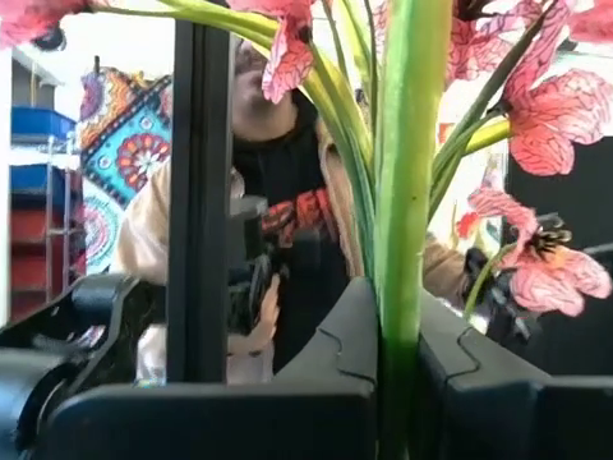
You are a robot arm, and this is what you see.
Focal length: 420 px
Please verify whether the lens is less than 500 cm from point [59, 59].
Options: Yes | No
Yes
From where this photo was taken, how far away is point [600, 169]?
Options: 212 cm | 116 cm | 63 cm
212 cm
Give me the direct distance from point [59, 59] to point [33, 219].
Options: 134 cm | 204 cm
204 cm
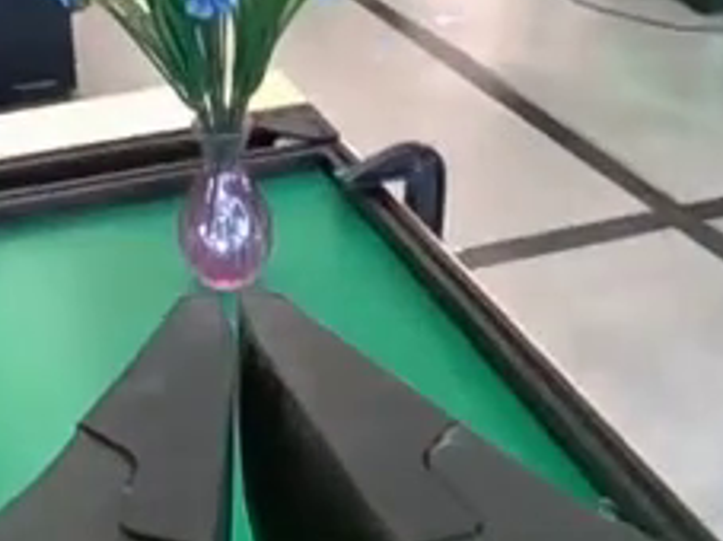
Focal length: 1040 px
Please verify whether the lens is less than 200 cm from point [358, 77].
Options: No | Yes
No
From where this photo was taken, how far away is point [342, 217]?
Options: 38 cm | 74 cm | 20 cm
74 cm
Give me the direct distance from point [616, 4] to point [453, 523].
Options: 43 cm | 87 cm | 353 cm | 176 cm
353 cm
